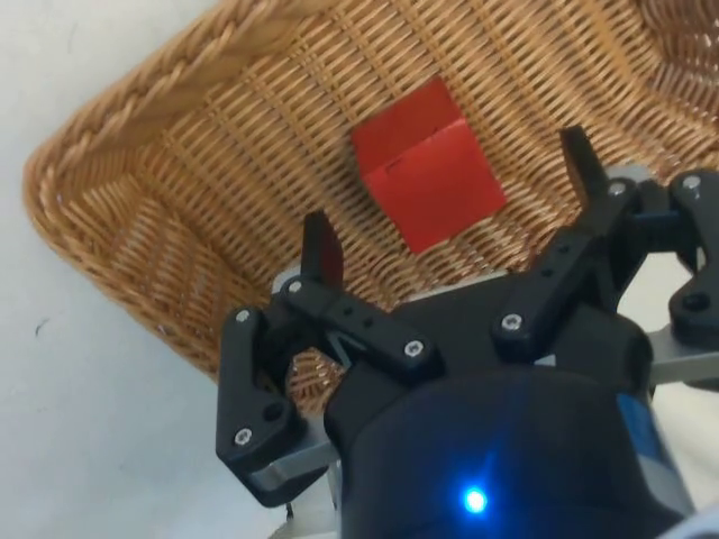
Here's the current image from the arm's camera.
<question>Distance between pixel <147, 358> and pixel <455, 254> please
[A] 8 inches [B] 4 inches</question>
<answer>[A]</answer>
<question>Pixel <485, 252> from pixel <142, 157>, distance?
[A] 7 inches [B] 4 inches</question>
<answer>[A]</answer>
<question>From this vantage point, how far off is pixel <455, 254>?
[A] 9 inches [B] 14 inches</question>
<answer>[B]</answer>
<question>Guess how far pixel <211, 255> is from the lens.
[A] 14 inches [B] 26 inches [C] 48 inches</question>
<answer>[A]</answer>
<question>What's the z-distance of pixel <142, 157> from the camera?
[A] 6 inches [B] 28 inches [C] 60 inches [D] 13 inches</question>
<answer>[D]</answer>
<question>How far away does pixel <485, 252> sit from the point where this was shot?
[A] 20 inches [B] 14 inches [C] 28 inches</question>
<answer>[B]</answer>
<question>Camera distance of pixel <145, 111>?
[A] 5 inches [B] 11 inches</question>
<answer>[B]</answer>
